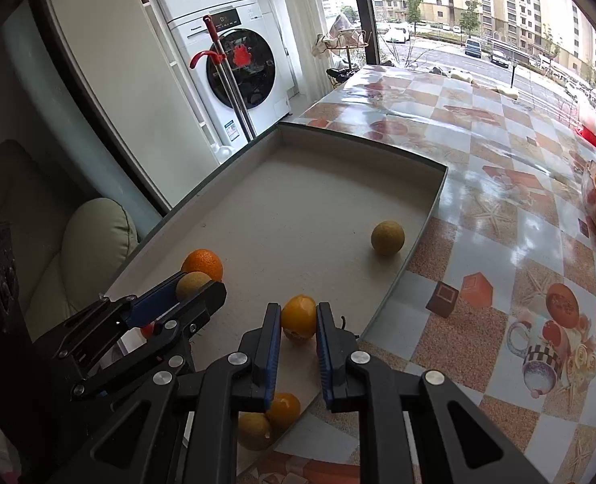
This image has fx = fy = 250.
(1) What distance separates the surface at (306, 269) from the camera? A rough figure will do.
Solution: about 196 millimeters
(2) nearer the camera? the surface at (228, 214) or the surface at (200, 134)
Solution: the surface at (228, 214)
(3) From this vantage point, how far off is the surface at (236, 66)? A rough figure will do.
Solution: about 1032 millimeters
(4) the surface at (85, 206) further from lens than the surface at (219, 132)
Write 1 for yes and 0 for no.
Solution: 0
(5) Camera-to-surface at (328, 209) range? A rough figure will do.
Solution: about 229 millimeters
